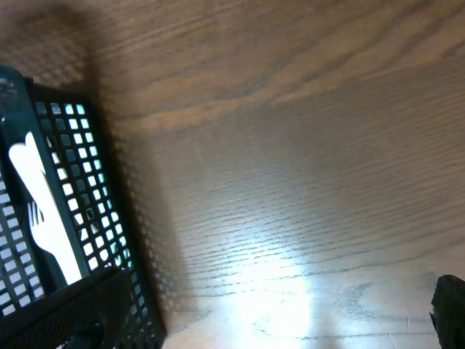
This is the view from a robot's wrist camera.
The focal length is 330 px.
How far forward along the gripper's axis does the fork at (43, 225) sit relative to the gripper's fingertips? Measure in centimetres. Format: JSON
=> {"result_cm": 19.4}
